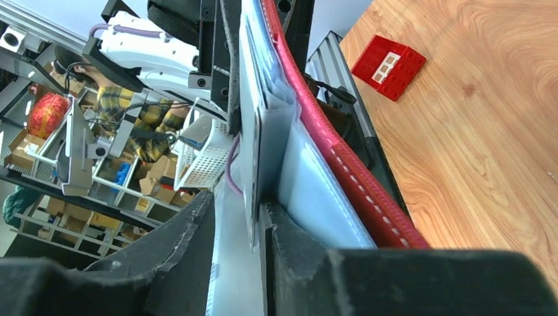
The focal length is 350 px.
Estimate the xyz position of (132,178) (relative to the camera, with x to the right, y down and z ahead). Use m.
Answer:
(-1.750, 0.248, 4.043)

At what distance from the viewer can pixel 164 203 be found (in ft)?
13.25

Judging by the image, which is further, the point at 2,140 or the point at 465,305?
the point at 2,140

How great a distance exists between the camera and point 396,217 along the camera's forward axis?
81 millimetres

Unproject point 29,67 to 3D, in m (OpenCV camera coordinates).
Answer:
(-0.518, -0.188, 0.681)

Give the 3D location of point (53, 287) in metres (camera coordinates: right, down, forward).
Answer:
(-0.023, 0.013, 0.034)

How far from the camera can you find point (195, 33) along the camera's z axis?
12.34 inches

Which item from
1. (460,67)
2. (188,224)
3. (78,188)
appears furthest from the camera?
(78,188)

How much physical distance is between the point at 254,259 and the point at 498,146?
0.43 m

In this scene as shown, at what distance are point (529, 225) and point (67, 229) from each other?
15.206 ft

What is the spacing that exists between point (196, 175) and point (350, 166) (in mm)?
911

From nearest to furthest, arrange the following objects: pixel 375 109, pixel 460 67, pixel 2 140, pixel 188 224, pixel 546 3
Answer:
pixel 188 224, pixel 546 3, pixel 460 67, pixel 375 109, pixel 2 140

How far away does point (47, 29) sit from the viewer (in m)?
0.69

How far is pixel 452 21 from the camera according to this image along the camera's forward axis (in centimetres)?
43.9

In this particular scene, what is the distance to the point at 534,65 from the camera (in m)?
0.32

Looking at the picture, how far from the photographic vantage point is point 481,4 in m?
0.41

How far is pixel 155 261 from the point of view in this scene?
7.4 centimetres

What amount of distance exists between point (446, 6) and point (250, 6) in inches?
16.60

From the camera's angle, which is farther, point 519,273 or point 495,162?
point 495,162

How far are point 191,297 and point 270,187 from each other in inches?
1.96

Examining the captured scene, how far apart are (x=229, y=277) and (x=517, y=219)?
523mm

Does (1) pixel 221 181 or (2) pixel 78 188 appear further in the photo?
(1) pixel 221 181

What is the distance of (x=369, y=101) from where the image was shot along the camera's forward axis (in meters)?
0.52
